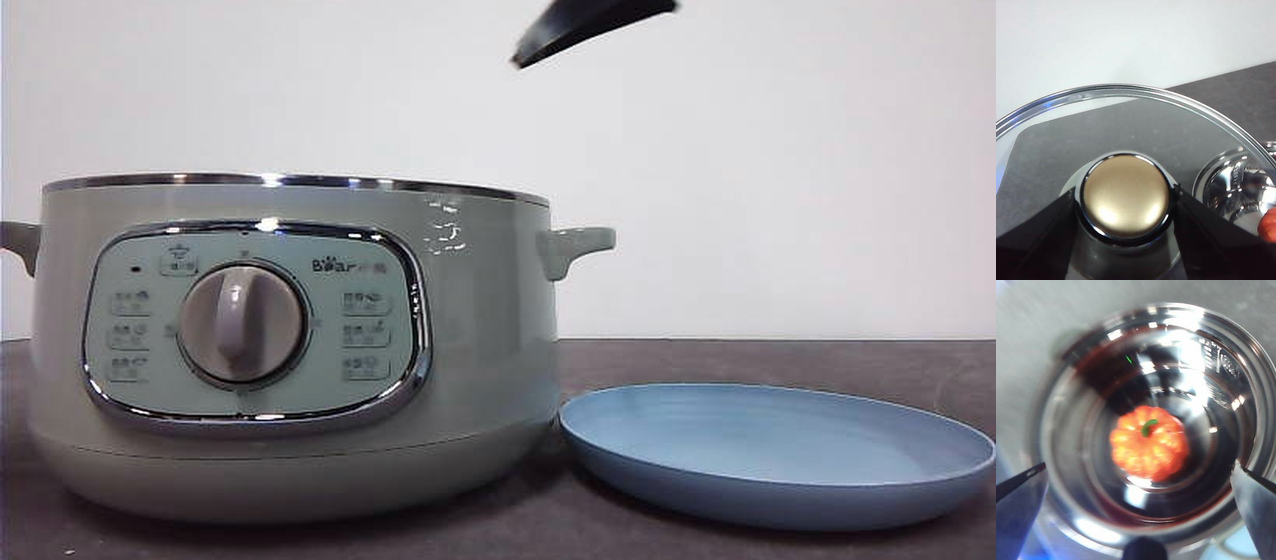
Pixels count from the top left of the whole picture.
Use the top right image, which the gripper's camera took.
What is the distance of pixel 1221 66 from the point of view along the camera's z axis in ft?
2.810

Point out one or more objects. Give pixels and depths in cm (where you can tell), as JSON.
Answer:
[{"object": "steamer", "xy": [1231, 181], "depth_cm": 43.9}, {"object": "glass lid", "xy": [1109, 88]}]

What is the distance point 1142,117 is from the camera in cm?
79.1

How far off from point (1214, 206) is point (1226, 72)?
58.5cm

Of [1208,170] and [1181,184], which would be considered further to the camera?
[1181,184]

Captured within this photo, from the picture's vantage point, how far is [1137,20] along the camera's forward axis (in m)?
0.729

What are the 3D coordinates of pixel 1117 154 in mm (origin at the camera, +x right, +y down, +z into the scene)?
(-8, 7, 116)

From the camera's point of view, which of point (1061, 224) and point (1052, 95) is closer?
point (1061, 224)

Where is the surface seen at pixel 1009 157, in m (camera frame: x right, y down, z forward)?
(-0.378, 0.053, 0.777)

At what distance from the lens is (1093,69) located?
31.10 inches

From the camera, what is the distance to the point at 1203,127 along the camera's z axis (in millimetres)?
705

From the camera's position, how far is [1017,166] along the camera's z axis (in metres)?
0.739

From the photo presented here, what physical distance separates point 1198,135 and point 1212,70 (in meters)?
0.287

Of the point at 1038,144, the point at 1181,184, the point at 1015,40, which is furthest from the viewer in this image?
the point at 1038,144

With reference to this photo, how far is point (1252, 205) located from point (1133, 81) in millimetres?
532

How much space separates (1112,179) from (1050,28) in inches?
27.84

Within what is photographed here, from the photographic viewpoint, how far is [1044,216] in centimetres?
9.7

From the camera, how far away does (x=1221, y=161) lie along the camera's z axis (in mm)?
428
